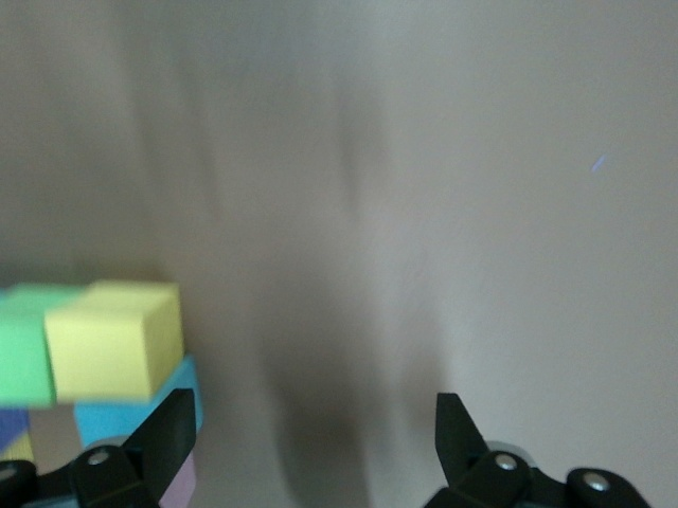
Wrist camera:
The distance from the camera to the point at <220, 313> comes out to 0.32 metres.
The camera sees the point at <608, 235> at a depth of 0.29 metres.
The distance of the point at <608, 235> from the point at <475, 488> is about 0.27 metres.
